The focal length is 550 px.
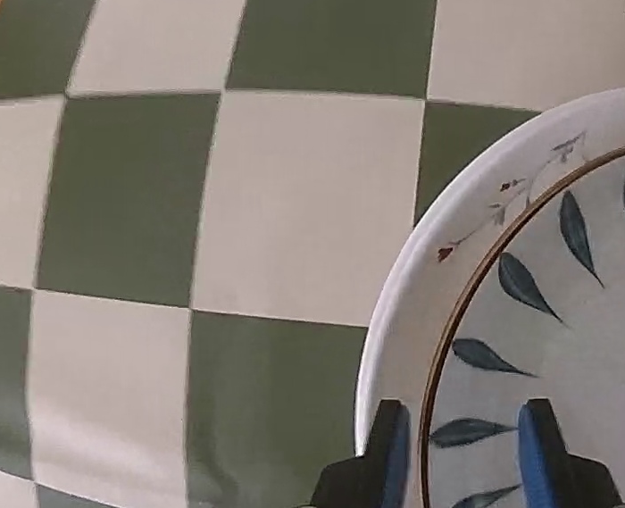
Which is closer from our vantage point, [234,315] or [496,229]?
[496,229]

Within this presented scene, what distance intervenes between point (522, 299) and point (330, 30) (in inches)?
5.26

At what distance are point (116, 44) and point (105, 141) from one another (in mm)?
47

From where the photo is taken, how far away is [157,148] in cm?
21.6

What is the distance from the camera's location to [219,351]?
20.0cm

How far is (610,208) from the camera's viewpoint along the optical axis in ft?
0.449

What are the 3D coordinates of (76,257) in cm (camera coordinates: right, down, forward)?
(-10.1, 0.1, 21.8)

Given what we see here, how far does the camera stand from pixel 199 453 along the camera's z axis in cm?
19.7

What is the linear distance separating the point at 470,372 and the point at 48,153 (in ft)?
0.663

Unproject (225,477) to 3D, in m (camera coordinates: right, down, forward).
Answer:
(-0.036, 0.083, 0.195)

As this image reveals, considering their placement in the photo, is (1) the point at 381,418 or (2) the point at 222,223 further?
(2) the point at 222,223

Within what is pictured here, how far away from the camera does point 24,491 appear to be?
0.213m

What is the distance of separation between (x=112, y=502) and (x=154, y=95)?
167 mm

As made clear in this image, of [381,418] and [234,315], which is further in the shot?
[234,315]

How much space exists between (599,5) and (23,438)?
1.024ft

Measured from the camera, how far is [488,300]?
0.140m

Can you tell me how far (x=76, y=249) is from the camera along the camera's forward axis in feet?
0.716

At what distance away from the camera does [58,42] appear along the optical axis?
237 millimetres

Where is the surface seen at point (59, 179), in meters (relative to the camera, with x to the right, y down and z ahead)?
(-0.115, -0.032, 0.225)

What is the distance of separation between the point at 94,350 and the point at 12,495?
9.1 centimetres

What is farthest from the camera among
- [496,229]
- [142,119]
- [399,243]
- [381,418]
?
[142,119]

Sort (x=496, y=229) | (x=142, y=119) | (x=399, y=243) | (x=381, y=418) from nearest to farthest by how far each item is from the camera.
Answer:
(x=381, y=418) → (x=496, y=229) → (x=399, y=243) → (x=142, y=119)

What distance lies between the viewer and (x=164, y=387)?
0.666 ft
